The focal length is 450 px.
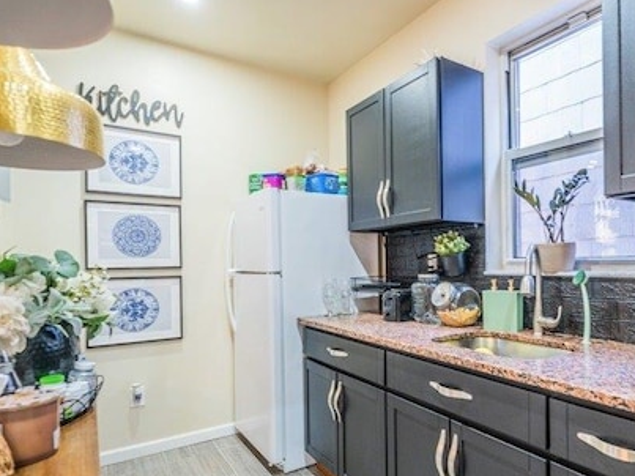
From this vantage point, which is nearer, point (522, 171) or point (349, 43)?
point (522, 171)

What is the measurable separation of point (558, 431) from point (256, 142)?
2.88m

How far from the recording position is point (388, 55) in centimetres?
307

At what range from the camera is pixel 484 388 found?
1366 mm

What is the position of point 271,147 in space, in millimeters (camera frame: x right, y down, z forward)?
(-311, -669, 3553)

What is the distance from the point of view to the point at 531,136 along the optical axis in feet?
7.16

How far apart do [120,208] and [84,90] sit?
0.71 m

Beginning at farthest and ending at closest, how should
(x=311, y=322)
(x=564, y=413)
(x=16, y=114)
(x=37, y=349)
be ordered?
(x=311, y=322), (x=37, y=349), (x=564, y=413), (x=16, y=114)

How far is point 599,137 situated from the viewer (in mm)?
1789

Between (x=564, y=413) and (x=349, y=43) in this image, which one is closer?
(x=564, y=413)

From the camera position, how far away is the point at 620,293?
1.59m

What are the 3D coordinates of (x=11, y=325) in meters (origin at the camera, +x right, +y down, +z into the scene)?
(-0.61, 0.18, 1.03)

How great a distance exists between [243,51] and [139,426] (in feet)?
8.45

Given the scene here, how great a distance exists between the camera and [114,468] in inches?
114

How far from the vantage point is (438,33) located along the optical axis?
8.60 ft

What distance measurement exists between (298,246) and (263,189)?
1.31 ft

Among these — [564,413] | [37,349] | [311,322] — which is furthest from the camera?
[311,322]

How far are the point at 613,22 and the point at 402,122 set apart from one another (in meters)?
1.15

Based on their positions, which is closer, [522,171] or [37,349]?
[37,349]

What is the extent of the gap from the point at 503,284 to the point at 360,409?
3.09ft

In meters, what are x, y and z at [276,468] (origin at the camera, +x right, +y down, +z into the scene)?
(-0.23, 1.39, 2.70)

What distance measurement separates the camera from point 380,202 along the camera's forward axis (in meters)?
2.58

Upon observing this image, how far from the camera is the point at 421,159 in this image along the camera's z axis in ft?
7.48
